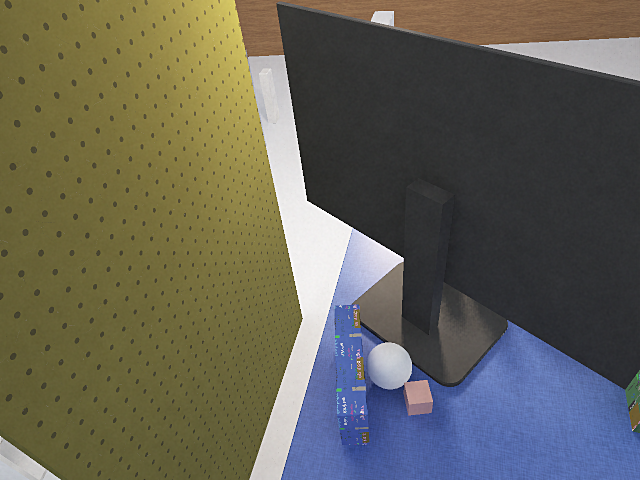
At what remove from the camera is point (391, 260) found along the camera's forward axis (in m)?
0.86

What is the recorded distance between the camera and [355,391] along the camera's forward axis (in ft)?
1.90

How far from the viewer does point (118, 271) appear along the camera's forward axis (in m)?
0.66

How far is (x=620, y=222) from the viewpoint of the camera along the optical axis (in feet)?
1.36

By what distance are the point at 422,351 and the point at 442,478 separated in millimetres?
182

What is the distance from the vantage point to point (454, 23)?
3.25m

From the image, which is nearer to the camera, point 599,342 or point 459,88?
point 459,88

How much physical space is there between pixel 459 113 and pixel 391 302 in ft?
1.26

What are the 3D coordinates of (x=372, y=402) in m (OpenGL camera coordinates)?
(0.077, -0.239, -0.659)

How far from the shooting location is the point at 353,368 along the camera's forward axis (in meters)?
0.60

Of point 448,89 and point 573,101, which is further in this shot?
point 448,89

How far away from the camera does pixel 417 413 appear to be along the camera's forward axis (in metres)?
0.64

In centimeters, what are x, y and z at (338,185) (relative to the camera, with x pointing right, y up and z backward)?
(3.0, 8.9, -72.9)

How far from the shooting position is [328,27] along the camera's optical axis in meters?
0.56

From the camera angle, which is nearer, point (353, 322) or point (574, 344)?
point (574, 344)

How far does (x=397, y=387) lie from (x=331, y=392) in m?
0.10

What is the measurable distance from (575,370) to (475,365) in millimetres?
143
